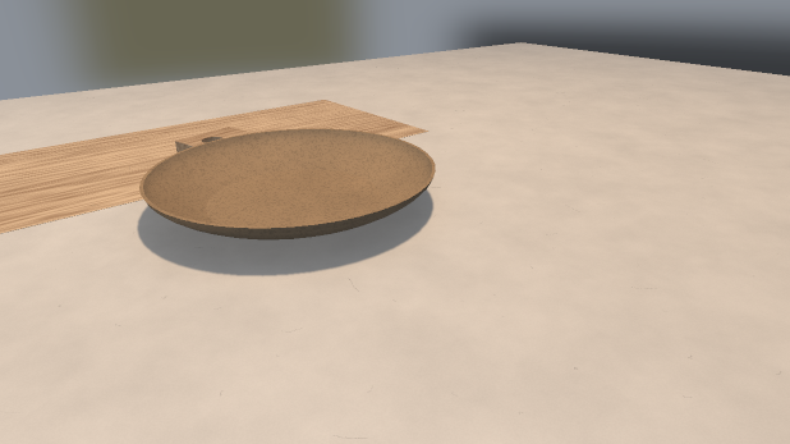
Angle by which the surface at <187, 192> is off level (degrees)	26
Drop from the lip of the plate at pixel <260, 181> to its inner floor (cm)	3
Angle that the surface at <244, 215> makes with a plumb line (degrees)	90
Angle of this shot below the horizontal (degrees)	25
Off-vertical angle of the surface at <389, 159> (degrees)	58
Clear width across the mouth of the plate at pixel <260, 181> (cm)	22
